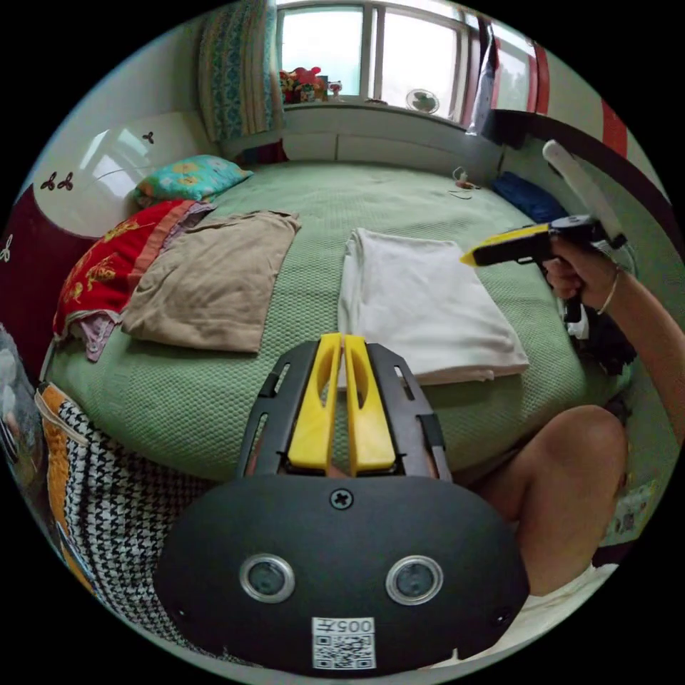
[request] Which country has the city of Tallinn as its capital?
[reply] Estonia
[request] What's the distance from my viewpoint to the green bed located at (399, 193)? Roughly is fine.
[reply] 28 in
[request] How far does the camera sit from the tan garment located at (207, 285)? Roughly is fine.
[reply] 12 in
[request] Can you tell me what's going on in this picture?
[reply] A fisheye view shows a black and yellow gripper in front of a bed with folded brown and white cloths on it, while a person's hand holds a similar gripper on the right.
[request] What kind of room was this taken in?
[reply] A bedroom
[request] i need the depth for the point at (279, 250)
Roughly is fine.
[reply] 15 in
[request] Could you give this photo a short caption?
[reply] Folded fabrics and hand-held grippers
